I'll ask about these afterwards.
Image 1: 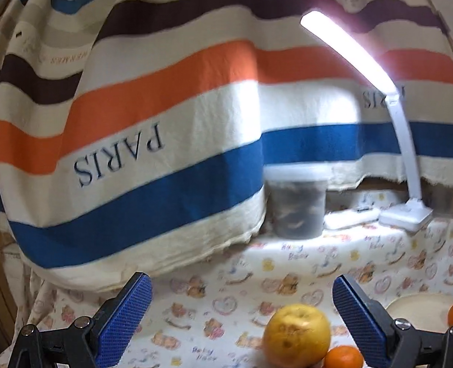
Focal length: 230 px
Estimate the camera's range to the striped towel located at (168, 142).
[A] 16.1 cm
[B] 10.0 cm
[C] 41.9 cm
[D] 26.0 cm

D

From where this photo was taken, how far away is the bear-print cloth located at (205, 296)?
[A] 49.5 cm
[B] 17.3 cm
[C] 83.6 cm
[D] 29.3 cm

D

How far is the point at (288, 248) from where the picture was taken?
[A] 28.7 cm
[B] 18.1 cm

A

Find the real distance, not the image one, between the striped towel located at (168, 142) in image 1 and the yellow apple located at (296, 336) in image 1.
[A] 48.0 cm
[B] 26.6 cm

B

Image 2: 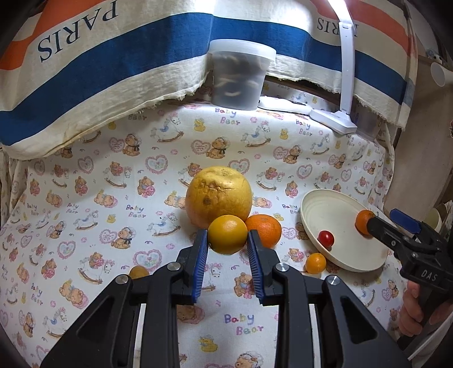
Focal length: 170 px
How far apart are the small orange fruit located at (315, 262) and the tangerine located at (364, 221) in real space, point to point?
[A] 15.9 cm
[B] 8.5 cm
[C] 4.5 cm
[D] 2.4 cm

A

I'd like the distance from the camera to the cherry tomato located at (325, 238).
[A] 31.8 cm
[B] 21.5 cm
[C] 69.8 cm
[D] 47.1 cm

B

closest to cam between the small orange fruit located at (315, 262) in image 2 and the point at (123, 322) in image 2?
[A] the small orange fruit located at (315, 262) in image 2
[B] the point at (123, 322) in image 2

B

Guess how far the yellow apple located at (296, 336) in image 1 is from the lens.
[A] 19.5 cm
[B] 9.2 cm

A

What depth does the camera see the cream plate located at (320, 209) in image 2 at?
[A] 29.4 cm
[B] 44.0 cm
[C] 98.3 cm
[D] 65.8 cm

A

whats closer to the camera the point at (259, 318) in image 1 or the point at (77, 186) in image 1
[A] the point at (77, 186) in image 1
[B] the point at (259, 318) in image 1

A

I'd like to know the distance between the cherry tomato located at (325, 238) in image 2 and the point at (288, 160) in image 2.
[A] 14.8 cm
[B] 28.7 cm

A

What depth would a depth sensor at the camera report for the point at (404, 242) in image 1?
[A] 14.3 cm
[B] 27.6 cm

B

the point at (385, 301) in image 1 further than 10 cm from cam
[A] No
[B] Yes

B

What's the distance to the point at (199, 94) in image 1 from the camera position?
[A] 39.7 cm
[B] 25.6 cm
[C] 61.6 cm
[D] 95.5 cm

B

